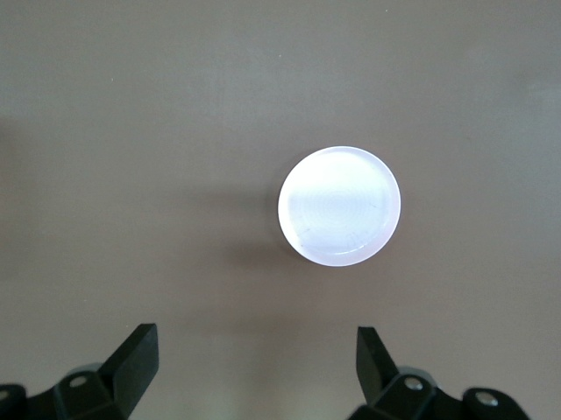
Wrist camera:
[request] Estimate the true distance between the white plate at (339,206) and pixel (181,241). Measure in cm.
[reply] 25.2 centimetres
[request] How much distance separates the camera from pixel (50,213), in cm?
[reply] 51.1 centimetres
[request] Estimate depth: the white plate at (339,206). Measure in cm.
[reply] 52.0 centimetres
